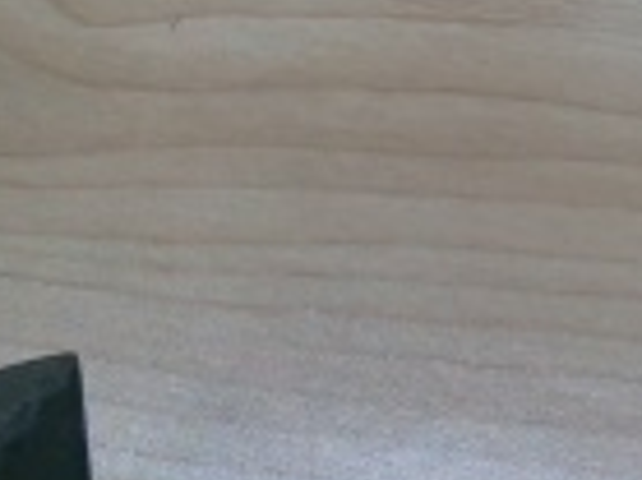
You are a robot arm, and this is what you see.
Q1. Hey, which is nearer the camera, point column 362, row 279 or point column 357, row 48?
A1. point column 362, row 279

Q2. What's the distance from my viewpoint to point column 247, row 103 (cm)? No need to be exact. Spell it out.
A2. fourteen centimetres

Q3. Let me know the depth of point column 381, row 113. Measure in cm. No need to be exact. Spell it out.
A3. fourteen centimetres

Q4. is point column 265, row 150 nearer to camera compared to point column 224, row 463
Yes or no?
A4. no

Q5. What is the distance between the camera and point column 293, row 108 (cm)? No need to be exact. Spell it out.
A5. fourteen centimetres

Q6. Estimate the real-world distance between point column 362, row 279 and point column 293, row 108. Measure in cm. No need to be exact. Spell it out.
A6. three centimetres

Q7. Between point column 357, row 48 and point column 224, row 463, how far is it (cm)? No need to be exact. Spell it out.
A7. six centimetres

